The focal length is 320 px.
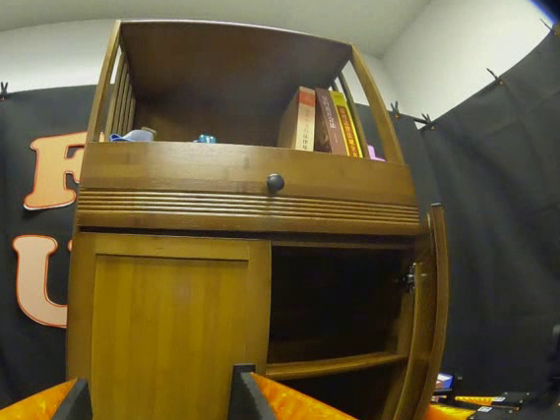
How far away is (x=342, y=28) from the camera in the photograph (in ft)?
6.857

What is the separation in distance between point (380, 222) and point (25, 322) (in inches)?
38.83

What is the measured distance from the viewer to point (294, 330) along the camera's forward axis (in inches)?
29.51

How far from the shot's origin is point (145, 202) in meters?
0.404

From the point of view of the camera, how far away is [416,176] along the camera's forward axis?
3.676ft

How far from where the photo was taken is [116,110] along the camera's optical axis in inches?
22.78

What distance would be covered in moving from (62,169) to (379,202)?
886 mm

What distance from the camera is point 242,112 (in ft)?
3.113

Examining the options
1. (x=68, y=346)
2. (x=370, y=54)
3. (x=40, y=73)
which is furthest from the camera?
(x=370, y=54)

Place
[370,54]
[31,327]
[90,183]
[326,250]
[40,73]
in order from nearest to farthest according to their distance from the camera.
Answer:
[90,183], [326,250], [31,327], [40,73], [370,54]

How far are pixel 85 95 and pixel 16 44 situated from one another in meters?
1.413

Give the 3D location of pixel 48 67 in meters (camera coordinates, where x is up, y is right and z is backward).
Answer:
(1.097, -1.310, -1.395)

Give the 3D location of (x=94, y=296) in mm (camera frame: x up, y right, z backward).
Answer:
(-131, -237, -345)

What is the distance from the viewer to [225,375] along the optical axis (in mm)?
379

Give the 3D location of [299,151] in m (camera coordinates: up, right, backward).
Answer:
(0.107, 0.037, -0.514)

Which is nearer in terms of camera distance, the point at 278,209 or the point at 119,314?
the point at 119,314

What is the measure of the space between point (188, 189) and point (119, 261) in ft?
0.494

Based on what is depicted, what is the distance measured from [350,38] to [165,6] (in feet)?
4.707

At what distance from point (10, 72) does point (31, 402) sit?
225.7 centimetres

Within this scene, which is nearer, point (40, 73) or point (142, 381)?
point (142, 381)

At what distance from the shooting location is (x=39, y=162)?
78.6 cm

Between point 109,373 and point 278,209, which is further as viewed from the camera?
point 278,209

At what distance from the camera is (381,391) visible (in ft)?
1.692
